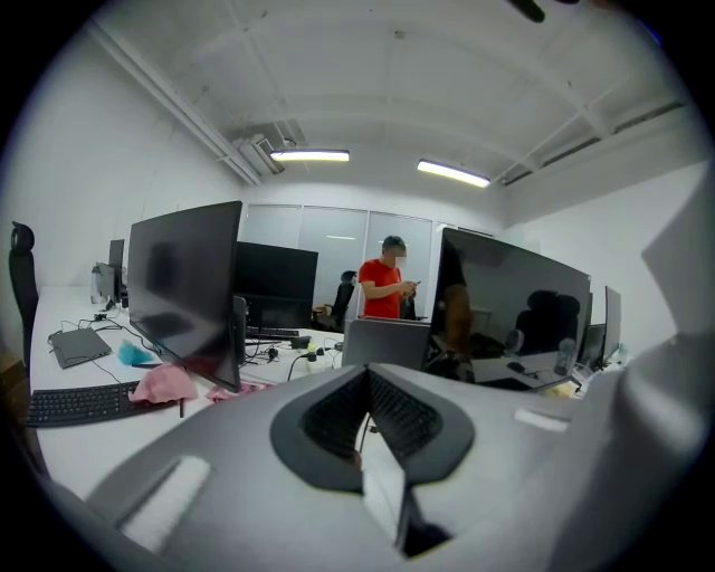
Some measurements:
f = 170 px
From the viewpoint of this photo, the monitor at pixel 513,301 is 283 mm away.
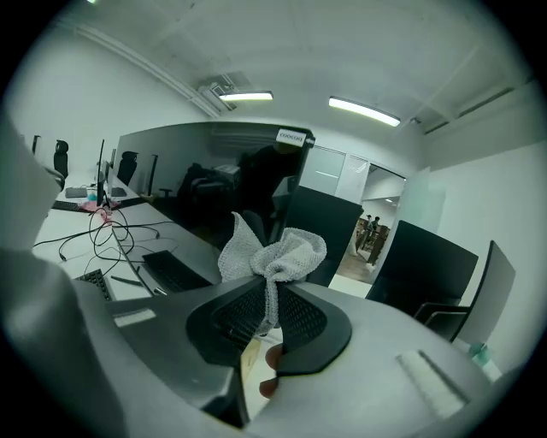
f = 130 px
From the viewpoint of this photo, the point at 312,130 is 2321 mm away.
